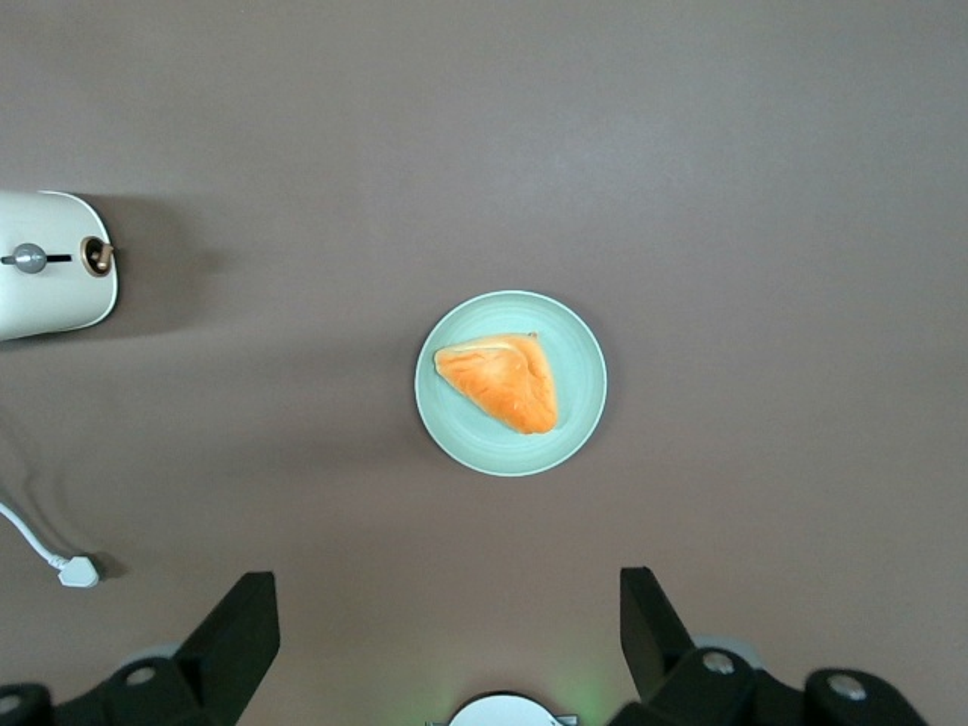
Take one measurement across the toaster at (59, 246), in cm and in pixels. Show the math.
True span ≈ 13.4 cm
Edge pixels: (59, 192), (59, 331)
Span in pixels = 331 − 192 = 139 px
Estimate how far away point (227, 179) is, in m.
0.587
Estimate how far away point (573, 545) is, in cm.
66.4
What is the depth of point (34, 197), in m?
0.524
